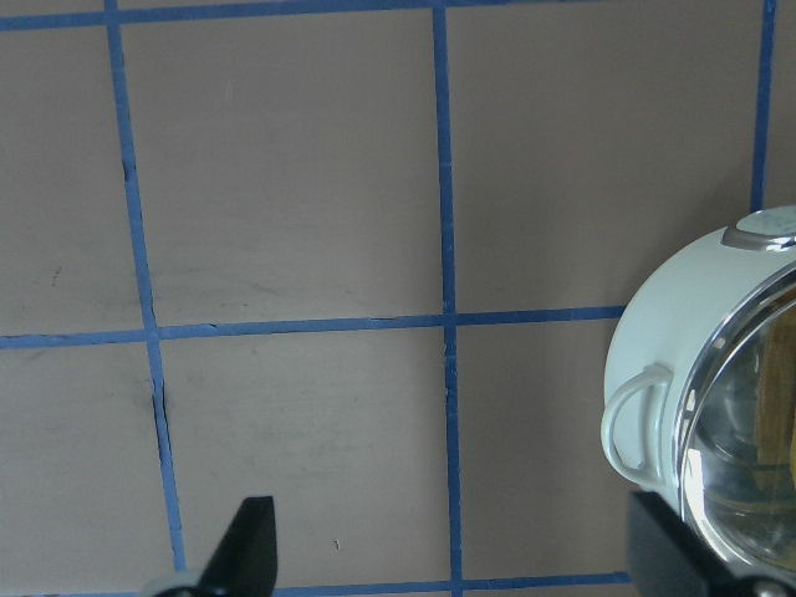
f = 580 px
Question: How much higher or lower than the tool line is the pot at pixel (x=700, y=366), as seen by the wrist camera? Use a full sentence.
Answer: The up/down offset of the pot from the tool axis, in the gripper frame, is 0.2cm up.

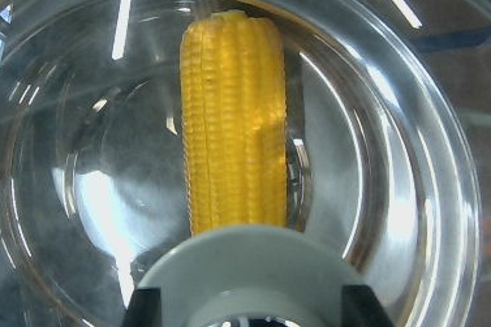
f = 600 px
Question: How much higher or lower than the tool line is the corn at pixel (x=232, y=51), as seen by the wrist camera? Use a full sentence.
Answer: The up/down offset of the corn from the tool axis, in the gripper frame, is 6.9cm up.

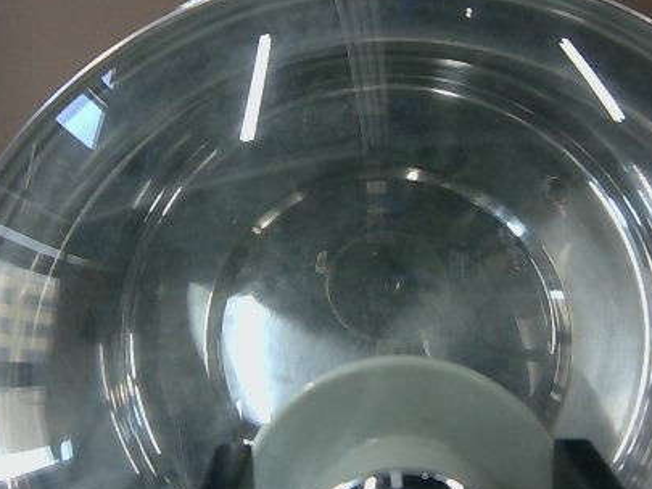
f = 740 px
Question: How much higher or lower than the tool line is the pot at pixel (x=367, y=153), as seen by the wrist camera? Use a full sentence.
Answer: The up/down offset of the pot from the tool axis, in the gripper frame, is 6.6cm up.

